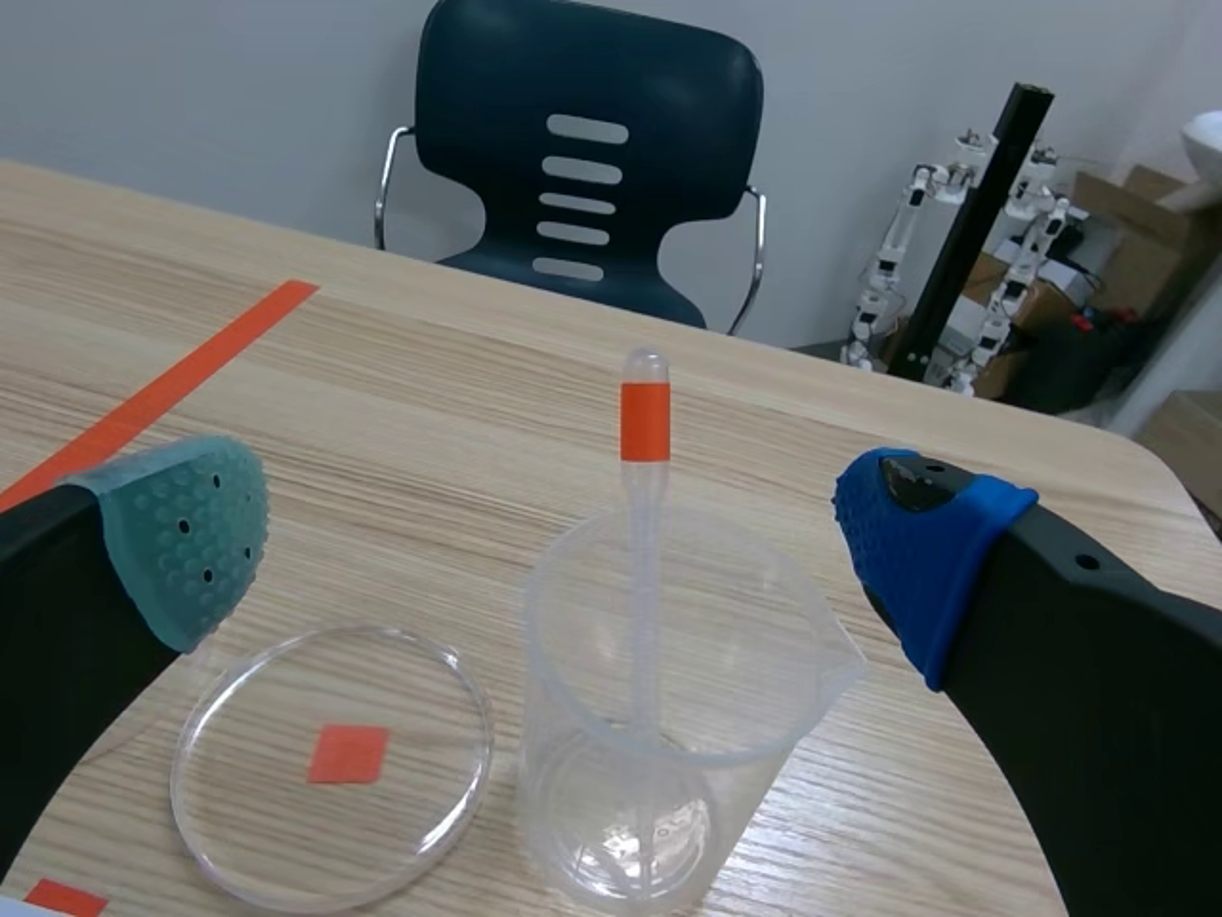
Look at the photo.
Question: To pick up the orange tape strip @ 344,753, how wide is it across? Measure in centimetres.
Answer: 2.1 cm

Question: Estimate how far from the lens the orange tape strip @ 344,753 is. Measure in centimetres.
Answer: 23.2 cm

